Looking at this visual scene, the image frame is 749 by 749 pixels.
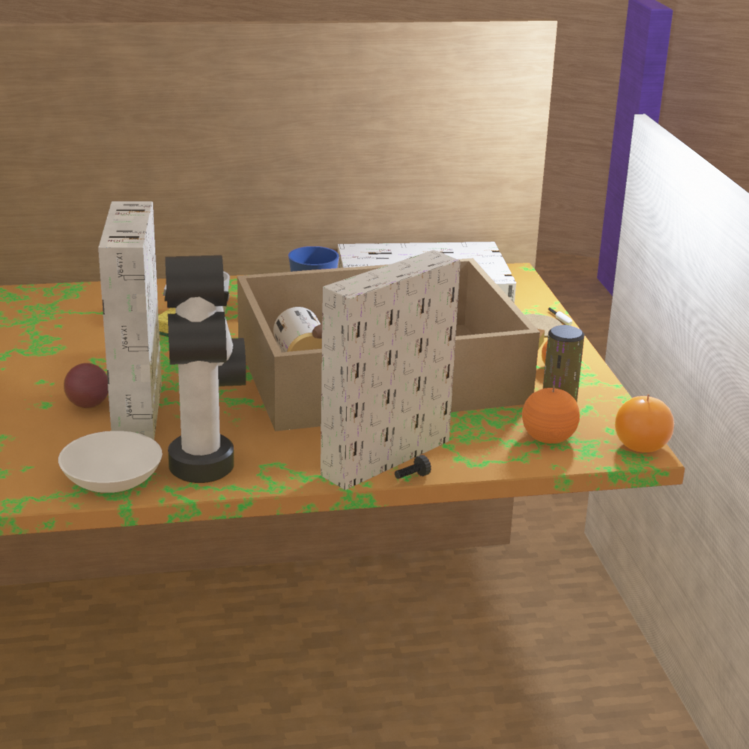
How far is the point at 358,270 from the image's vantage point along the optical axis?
2.144 metres

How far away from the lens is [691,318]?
223.7 centimetres

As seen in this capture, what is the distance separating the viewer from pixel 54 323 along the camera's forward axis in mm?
2207

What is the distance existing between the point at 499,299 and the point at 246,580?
92.0 cm

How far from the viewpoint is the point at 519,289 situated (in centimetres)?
239.5

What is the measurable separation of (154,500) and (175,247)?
0.757 metres

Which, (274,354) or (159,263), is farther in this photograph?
(159,263)

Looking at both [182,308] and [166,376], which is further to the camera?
[166,376]

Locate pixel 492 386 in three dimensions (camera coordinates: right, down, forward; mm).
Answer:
(177, 19, 1967)

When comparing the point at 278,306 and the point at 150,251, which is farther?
the point at 278,306

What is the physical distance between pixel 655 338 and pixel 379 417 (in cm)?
82.7

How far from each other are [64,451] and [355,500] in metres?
0.396

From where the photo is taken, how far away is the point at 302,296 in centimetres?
213.8

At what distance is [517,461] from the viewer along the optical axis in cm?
184.6

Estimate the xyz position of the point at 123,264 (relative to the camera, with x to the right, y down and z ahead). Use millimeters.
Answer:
(-331, -146, 1735)

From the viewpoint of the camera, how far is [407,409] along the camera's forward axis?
179.6 cm

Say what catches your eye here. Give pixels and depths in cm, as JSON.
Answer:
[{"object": "plug", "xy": [561, 317], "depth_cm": 226.7}]

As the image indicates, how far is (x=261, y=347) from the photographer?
76.46 inches
